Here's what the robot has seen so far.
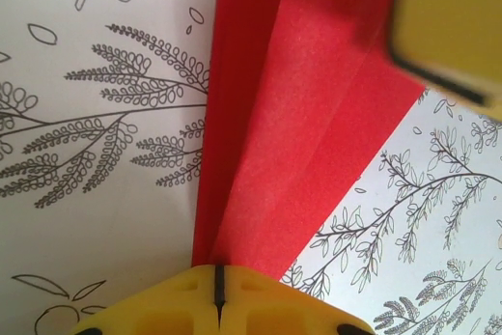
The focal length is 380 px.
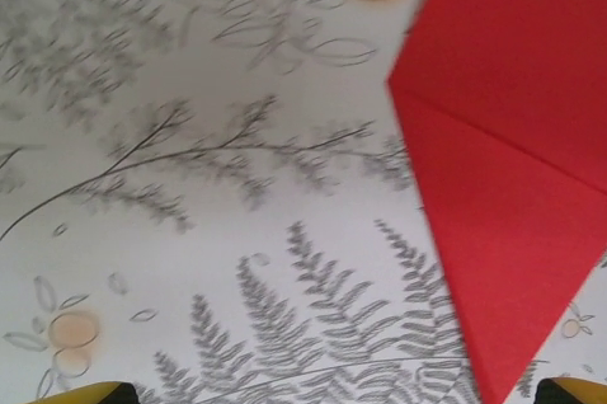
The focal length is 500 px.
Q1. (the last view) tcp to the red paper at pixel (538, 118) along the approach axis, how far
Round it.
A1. 10 centimeters

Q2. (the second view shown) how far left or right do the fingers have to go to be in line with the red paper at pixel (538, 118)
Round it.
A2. right by 7 centimeters

